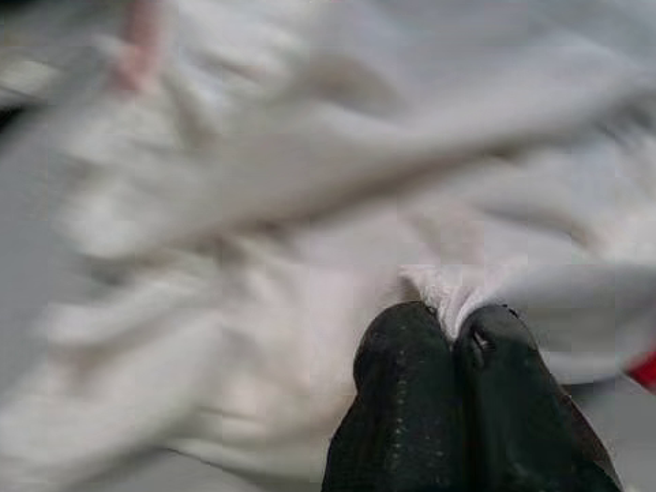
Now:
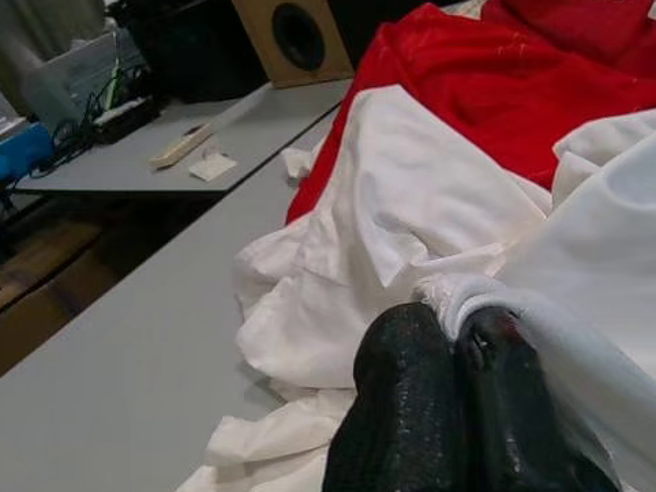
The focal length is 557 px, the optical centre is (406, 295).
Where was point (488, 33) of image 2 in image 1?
out of view
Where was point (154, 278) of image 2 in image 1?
out of view
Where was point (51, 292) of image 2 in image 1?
out of view
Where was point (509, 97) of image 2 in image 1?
out of view
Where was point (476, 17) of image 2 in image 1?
out of view
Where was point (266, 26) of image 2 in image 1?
out of view
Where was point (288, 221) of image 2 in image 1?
[115, 105]
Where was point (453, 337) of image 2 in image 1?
on the gripper
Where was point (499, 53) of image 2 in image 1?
out of view
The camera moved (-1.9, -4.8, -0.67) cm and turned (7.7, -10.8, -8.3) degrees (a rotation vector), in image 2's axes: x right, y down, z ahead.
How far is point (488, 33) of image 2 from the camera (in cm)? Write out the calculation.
Match in image 1: out of view, so can't triangulate
Estimated depth ≈ 40.8 cm
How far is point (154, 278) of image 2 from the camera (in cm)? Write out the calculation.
Match in image 1: out of view, so can't triangulate
Estimated depth ≈ 61.2 cm
